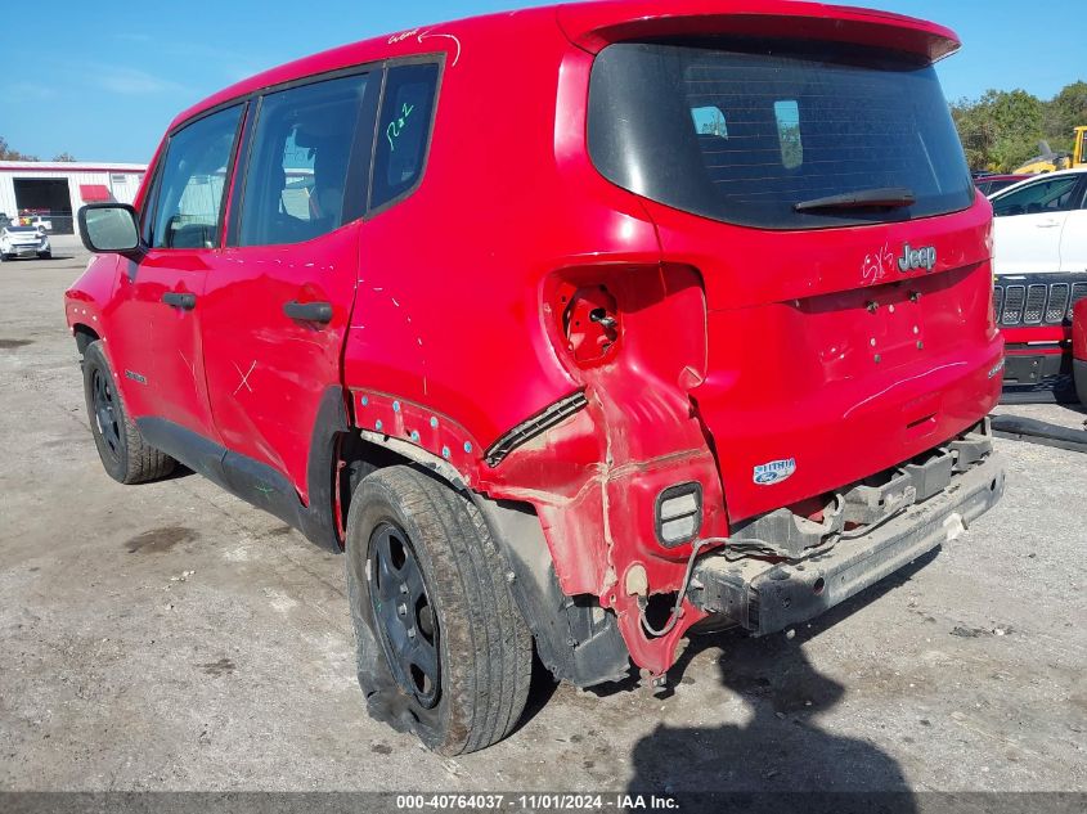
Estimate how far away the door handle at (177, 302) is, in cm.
413.3
